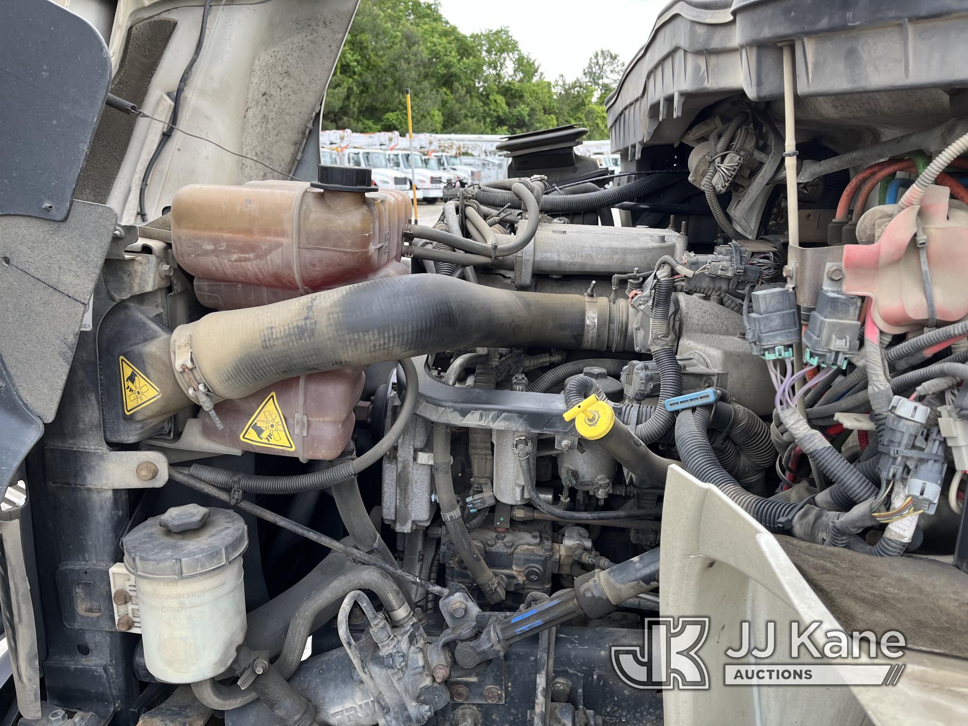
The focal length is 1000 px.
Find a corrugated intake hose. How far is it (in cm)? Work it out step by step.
Position in the image: (381, 329)
Edges: (176, 340), (610, 306)
Span in the image = sqrt((610 - 176)^2 + (340 - 306)^2) = 435 px
Physical span ≈ 61.1 cm
Distance from the camera = focal length * physical span / span in the image = 1000 * 61.1 / 435 = 140.5 cm
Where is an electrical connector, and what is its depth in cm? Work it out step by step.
Position in the image: (901, 436)
Edges: (888, 480), (912, 400)
Span in the image = sqrt((912 - 888)^2 + (480 - 400)^2) = 84 px
Physical span ≈ 9.6 cm
Distance from the camera = focal length * physical span / span in the image = 1000 * 9.6 / 84 = 114.3 cm
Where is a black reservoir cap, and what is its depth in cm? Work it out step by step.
Position in the image: (343, 178)
Edges: (310, 182), (371, 180)
Span in the image = sqrt((371 - 310)^2 + (182 - 180)^2) = 61 px
Physical span ≈ 8.5 cm
Distance from the camera = focal length * physical span / span in the image = 1000 * 8.5 / 61 = 139.3 cm
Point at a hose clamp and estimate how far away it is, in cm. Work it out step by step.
Position in the image: (190, 372)
Edges: (174, 329), (219, 429)
Span in the image = sqrt((219 - 174)^2 + (429 - 329)^2) = 110 px
Physical span ≈ 15.6 cm
Distance from the camera = focal length * physical span / span in the image = 1000 * 15.6 / 110 = 141.8 cm
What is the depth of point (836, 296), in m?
1.21
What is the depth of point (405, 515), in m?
1.64
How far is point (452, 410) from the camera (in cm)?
154.1
